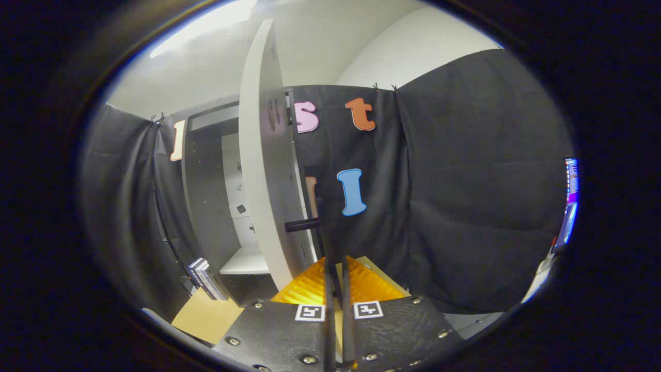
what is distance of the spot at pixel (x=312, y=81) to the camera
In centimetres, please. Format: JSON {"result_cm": 58.4}
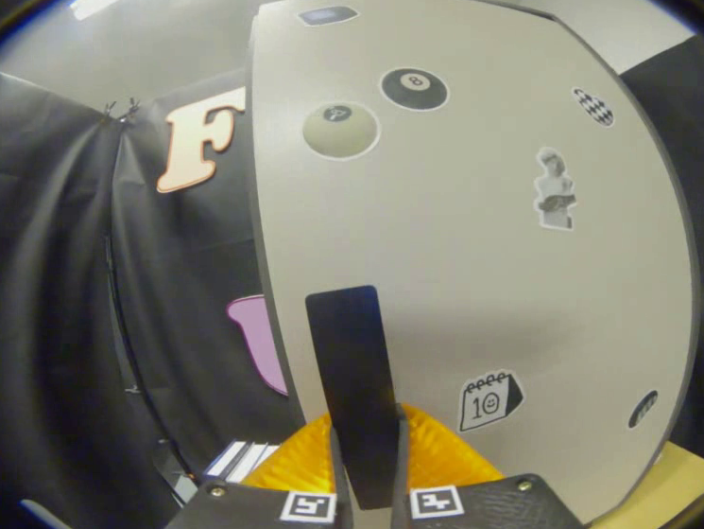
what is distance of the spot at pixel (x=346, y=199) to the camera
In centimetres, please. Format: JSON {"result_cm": 16.7}
